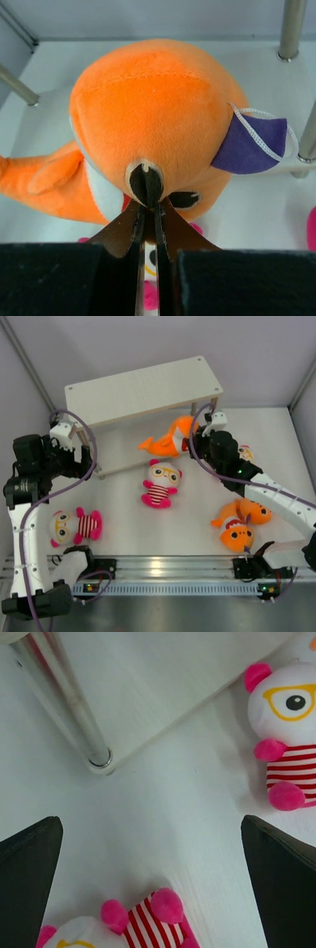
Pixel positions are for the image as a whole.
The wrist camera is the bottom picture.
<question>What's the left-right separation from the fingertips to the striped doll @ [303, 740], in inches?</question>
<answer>With respect to the gripper tips, the lateral displacement of the striped doll @ [303, 740] is 7.3in right.</answer>
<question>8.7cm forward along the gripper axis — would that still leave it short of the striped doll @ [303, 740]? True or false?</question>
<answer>True.</answer>
